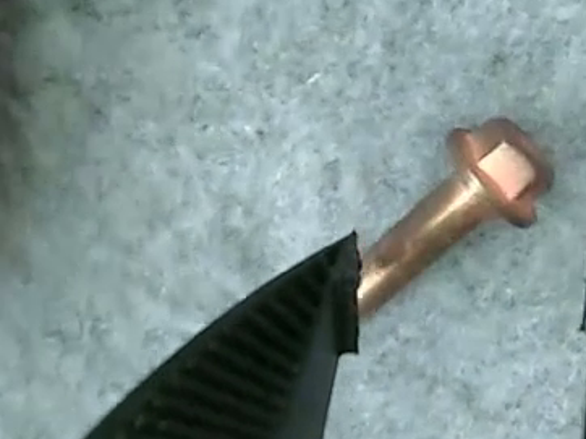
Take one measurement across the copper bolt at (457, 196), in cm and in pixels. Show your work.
Physical size: about 3.6 cm
Endpoints: (369, 246), (539, 151)
Size in pixels = sqrt((539 - 369)^2 + (246 - 151)^2) = 195 px
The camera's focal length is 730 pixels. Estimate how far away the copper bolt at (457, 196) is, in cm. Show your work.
Distance from the camera = focal length * physical size / size in pixels = 730 * 3.6 / 195 = 13.5 cm
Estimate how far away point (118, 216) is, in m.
0.128
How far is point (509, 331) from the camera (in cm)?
15.1
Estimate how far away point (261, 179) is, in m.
0.128
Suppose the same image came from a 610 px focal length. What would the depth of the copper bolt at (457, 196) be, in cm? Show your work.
Distance from the camera = focal length * physical size / size in pixels = 610 * 3.6 / 195 = 11.3 cm
